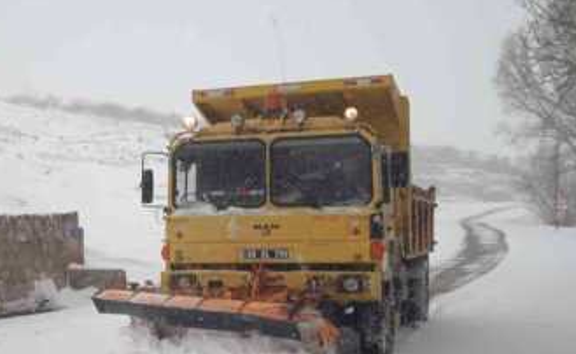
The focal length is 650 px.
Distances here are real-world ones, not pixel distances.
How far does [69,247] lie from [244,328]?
27.3 feet

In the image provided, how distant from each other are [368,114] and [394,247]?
6.01 feet

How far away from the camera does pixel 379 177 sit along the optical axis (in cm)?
701

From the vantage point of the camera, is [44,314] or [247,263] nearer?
[247,263]

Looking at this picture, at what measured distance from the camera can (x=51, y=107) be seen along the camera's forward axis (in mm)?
56018

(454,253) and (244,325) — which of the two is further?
(454,253)

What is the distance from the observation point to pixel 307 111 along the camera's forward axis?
8276 millimetres

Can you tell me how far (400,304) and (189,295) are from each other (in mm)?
3446

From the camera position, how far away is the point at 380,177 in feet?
23.2

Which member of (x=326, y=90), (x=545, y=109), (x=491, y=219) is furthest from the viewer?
(x=491, y=219)

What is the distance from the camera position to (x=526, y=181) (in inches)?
1855

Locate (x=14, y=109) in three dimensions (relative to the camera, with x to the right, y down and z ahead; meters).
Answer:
(-20.68, -5.22, 47.32)

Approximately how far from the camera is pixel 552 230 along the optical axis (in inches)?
1336

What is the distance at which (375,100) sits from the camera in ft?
27.5

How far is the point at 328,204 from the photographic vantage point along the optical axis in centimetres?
698

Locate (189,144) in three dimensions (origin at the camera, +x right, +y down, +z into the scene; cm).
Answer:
(-113, -37, 740)

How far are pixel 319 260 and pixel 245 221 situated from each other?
0.87 metres

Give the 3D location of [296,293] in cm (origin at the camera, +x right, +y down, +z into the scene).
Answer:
(9, 120, 668)

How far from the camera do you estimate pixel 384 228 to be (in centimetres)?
695

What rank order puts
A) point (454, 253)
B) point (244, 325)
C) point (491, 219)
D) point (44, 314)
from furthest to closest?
point (491, 219) → point (454, 253) → point (44, 314) → point (244, 325)

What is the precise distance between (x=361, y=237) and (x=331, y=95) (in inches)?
83.7

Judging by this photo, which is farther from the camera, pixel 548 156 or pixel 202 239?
pixel 548 156

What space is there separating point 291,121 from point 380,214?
141cm
